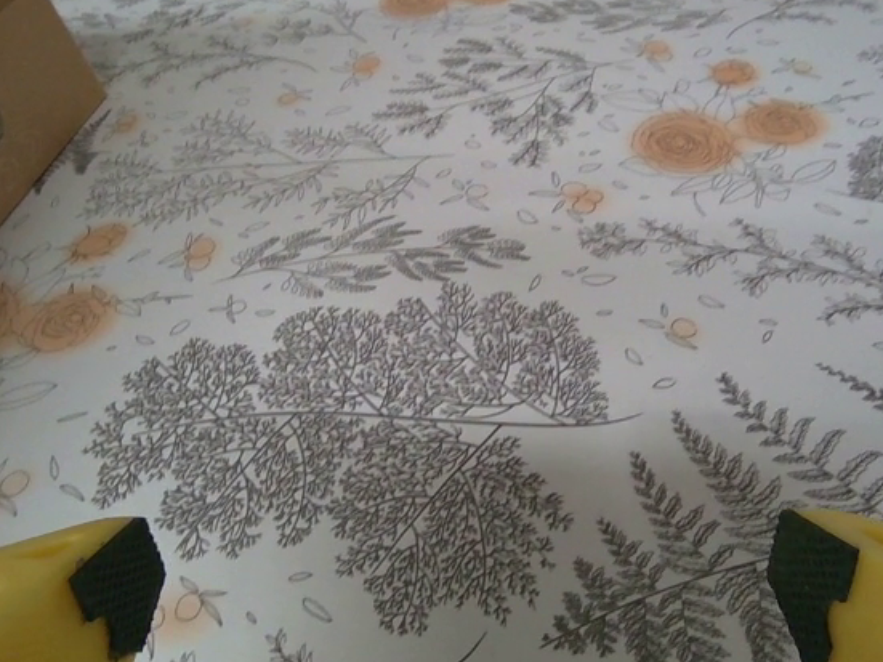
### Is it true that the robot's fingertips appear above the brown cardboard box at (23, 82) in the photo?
no

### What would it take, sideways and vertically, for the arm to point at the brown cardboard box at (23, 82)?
18 centimeters to the left and 5 centimeters up

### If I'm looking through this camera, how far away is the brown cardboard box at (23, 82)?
26 centimeters

